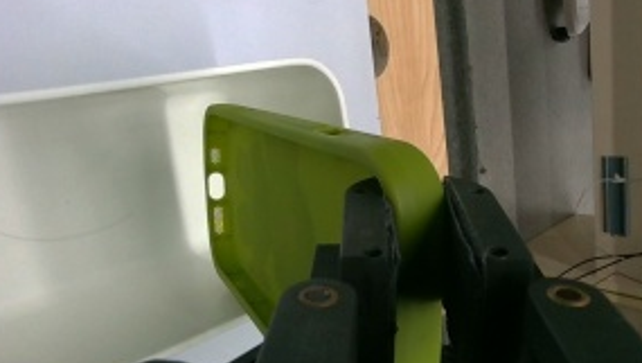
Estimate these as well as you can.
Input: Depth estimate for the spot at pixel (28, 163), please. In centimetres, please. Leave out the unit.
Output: 23.0
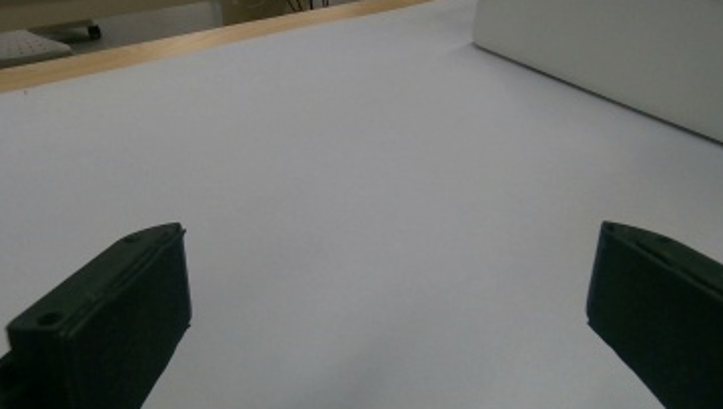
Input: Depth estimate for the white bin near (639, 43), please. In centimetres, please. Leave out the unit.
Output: 34.5
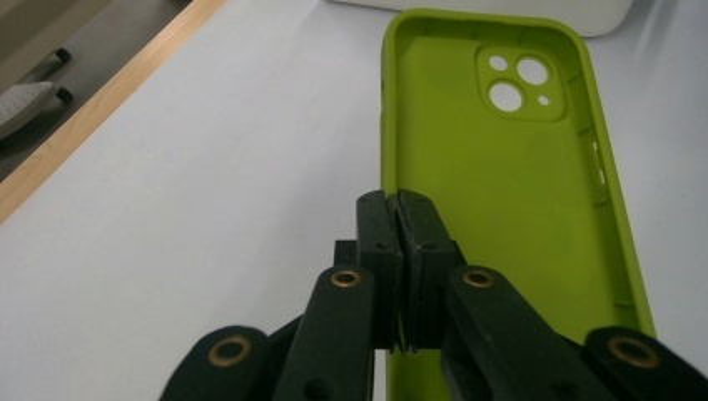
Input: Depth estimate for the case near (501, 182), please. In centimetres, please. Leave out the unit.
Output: 10.6
